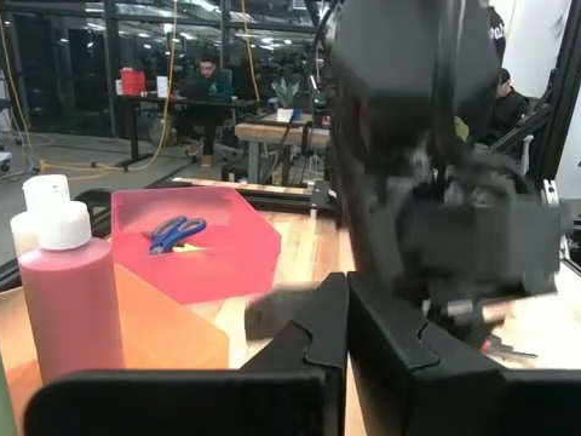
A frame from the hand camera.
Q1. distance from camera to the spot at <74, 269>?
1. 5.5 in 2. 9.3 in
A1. 2.

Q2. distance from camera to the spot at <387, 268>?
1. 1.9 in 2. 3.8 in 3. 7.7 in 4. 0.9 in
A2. 3.

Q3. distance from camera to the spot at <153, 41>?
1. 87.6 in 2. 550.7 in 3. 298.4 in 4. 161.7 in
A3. 4.

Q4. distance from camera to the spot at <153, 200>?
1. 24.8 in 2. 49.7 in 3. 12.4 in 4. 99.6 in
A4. 1.

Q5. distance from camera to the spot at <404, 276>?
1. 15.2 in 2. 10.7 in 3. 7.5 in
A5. 3.

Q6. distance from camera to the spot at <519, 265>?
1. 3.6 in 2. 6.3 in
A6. 2.

